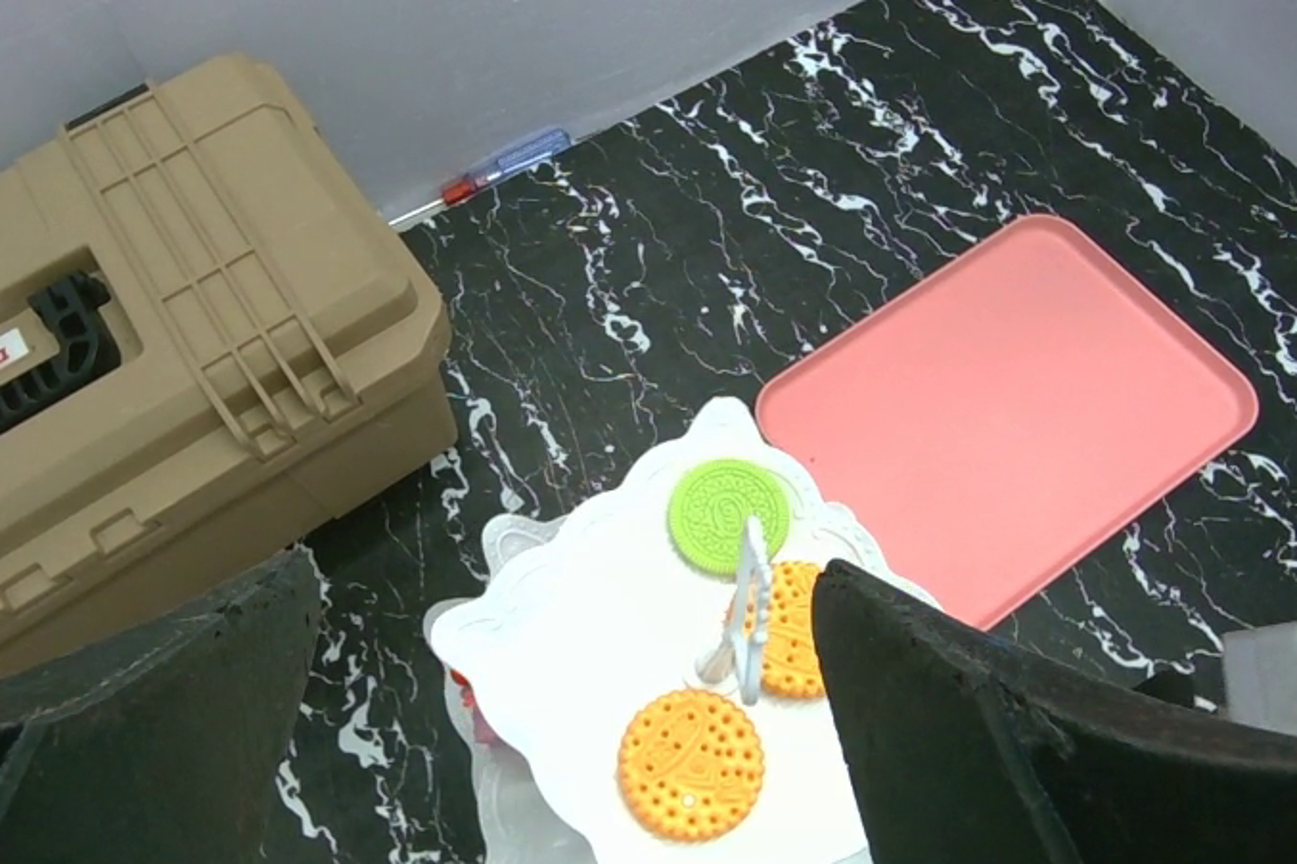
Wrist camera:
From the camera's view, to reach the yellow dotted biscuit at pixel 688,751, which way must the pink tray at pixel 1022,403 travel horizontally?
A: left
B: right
A
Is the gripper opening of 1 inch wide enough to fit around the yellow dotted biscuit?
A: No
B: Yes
A
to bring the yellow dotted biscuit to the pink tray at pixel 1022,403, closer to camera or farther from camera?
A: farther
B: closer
A
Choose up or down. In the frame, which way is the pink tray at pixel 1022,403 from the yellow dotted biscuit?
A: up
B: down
A
